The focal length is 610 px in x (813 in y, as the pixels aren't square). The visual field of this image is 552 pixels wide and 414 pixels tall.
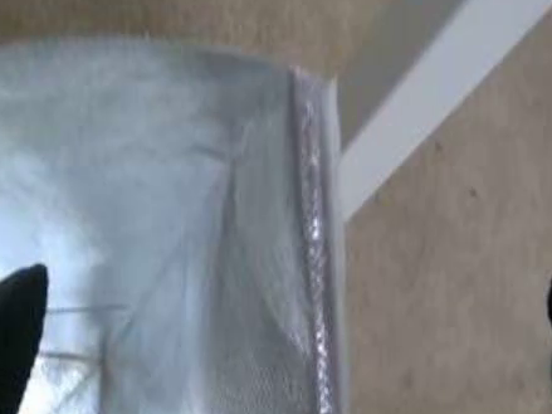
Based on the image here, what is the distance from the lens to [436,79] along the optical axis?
234 mm

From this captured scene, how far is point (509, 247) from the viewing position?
1.680ft

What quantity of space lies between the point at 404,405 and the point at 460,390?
5.1cm

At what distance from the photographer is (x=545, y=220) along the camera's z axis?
0.538 metres

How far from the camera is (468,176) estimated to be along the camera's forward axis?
0.518 meters

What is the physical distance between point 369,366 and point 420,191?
4.86 inches

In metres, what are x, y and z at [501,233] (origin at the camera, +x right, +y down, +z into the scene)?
(0.184, 0.017, 0.513)

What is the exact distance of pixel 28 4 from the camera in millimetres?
406

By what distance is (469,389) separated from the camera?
17.92 inches

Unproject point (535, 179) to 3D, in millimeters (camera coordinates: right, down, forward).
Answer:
(225, -17, 548)

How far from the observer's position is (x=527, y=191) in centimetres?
54.0

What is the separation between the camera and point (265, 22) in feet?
1.592

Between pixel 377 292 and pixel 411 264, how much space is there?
3.7cm

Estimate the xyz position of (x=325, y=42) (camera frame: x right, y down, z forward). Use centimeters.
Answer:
(3.9, -9.9, 50.5)

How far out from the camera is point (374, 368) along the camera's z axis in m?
0.428
